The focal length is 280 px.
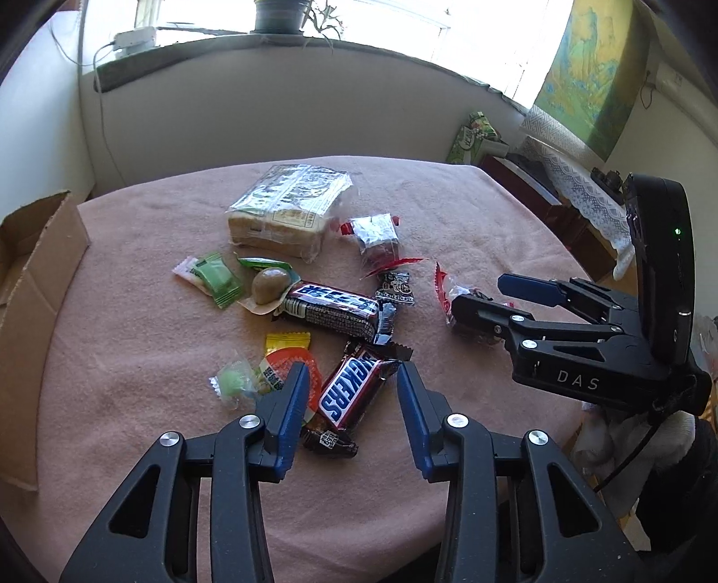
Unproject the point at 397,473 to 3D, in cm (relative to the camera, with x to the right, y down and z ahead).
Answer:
(2.5, 9.9, 13.2)

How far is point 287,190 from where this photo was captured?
21.3 centimetres

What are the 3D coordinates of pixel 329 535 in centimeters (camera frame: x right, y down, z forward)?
(-1.3, 12.2, 10.3)

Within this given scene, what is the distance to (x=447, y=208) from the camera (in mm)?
324

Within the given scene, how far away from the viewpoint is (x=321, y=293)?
0.177 m

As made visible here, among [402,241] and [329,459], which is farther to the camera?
[402,241]

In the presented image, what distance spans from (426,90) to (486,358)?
84.7 centimetres

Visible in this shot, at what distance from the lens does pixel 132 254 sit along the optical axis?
0.186m

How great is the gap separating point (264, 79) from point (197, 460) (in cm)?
72.4

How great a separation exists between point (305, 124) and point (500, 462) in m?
0.777

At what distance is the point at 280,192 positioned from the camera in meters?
0.210

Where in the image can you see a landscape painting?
(588, 72)

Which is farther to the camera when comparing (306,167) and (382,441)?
(306,167)

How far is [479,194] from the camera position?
379 mm

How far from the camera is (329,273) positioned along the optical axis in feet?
0.715

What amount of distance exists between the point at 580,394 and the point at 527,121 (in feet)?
4.247

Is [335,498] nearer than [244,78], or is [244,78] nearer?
[335,498]

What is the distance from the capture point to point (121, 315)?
0.151 meters
